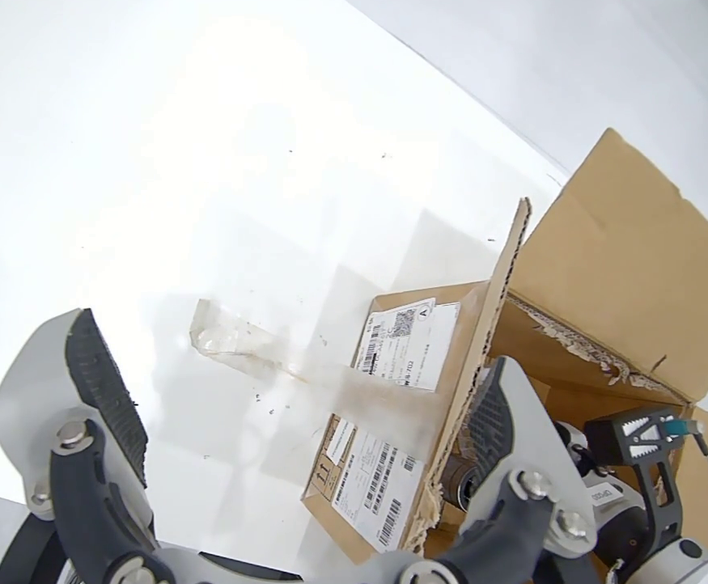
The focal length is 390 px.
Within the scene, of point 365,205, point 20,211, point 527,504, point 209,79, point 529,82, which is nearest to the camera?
point 527,504

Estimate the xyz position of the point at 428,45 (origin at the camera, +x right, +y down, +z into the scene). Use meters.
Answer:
(0.229, -0.771, 1.328)

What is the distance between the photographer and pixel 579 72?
164.2cm

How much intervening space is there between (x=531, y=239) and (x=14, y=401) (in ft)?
1.010

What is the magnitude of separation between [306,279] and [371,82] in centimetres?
23.9

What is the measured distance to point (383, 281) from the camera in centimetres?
45.5

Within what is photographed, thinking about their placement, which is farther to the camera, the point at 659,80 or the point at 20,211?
the point at 659,80

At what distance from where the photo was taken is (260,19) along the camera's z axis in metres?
0.406

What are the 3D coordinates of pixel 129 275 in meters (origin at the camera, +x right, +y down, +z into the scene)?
(-0.202, -0.017, 0.325)

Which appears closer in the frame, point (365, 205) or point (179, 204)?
point (179, 204)

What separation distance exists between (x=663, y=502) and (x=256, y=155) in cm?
46.0

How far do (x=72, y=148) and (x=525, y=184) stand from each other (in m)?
0.535

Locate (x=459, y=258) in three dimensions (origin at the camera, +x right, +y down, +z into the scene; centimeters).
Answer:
(12.6, -4.0, 50.9)

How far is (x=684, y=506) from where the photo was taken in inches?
16.07

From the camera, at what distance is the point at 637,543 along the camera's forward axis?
309mm

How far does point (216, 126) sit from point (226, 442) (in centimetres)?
31.2

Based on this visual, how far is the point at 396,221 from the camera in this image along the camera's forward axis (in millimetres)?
469

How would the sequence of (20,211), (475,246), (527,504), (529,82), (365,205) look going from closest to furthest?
(527,504) → (20,211) → (365,205) → (475,246) → (529,82)

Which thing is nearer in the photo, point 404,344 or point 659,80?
point 404,344

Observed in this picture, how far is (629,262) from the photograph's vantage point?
332 millimetres

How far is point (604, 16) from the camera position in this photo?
173.8 centimetres

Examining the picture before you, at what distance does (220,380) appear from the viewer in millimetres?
357

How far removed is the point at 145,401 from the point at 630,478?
0.457m
